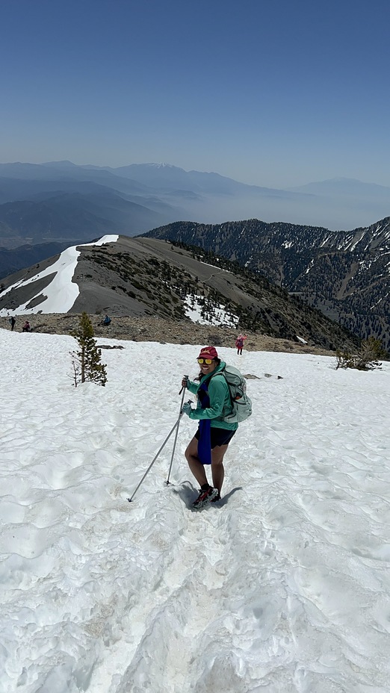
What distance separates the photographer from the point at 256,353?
32.1 metres

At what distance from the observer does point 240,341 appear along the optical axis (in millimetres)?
30578

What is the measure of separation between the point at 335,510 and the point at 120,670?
4.11m

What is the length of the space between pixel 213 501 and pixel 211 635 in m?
2.93

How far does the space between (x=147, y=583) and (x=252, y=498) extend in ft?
9.13

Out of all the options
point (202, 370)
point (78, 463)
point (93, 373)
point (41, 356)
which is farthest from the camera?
point (41, 356)

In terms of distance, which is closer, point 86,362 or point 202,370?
point 202,370

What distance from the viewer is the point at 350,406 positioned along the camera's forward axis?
625 inches

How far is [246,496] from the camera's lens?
6.85 metres

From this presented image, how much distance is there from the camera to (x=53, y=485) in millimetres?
6684

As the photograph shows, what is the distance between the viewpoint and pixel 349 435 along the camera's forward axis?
11.0 meters

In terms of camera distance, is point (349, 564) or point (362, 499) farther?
point (362, 499)

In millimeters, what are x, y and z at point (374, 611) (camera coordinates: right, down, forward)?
(1884, 2777, 4008)

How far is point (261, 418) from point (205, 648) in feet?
30.1

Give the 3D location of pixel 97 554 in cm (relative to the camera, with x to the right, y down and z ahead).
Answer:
(-126, 268, 492)

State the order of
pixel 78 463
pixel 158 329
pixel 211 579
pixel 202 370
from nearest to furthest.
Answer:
pixel 211 579, pixel 202 370, pixel 78 463, pixel 158 329

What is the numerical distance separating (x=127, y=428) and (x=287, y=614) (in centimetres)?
672

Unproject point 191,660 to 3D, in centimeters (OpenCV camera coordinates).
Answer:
(-3, 294, 358)

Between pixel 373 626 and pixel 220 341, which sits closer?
pixel 373 626

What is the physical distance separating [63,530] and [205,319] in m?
70.7

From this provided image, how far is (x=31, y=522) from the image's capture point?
5496 mm

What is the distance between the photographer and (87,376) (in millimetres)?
16703

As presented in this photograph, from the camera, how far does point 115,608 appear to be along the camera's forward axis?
407 cm
